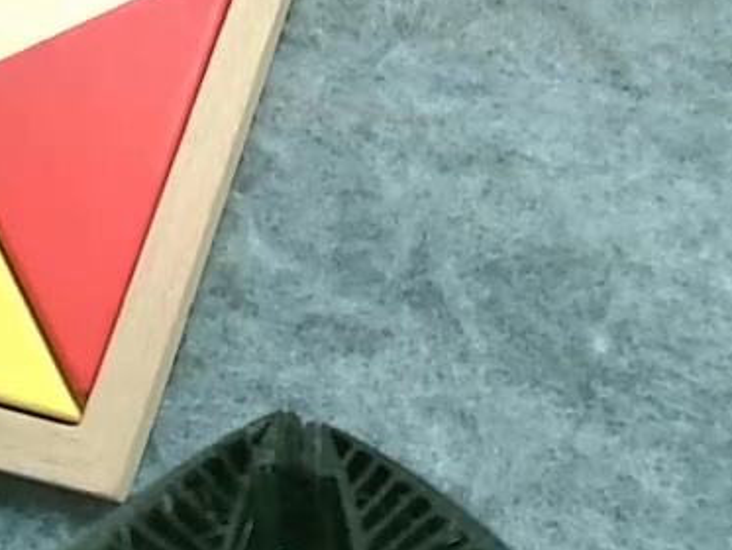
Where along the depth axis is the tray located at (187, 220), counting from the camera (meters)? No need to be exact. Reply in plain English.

From the viewpoint of this photo, the tray located at (187, 220) is 0.16 m away.

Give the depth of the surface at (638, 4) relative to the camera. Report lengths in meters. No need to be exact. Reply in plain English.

The surface at (638, 4) is at a depth of 0.19 m.

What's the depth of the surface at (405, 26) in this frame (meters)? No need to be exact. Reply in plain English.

The range from the camera to the surface at (405, 26) is 0.19 m.

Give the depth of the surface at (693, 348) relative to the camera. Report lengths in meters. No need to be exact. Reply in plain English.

The estimated depth of the surface at (693, 348) from the camera is 0.16 m.

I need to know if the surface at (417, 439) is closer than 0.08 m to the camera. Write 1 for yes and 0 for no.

0

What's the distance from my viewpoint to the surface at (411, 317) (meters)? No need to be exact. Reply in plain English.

The estimated depth of the surface at (411, 317) from the camera is 0.16 m.

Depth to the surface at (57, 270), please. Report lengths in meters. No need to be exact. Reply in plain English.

Relative to the camera, the surface at (57, 270) sits at a depth of 0.16 m.

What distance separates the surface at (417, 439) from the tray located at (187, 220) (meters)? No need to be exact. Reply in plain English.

The actual distance between the surface at (417, 439) and the tray located at (187, 220) is close to 0.06 m.

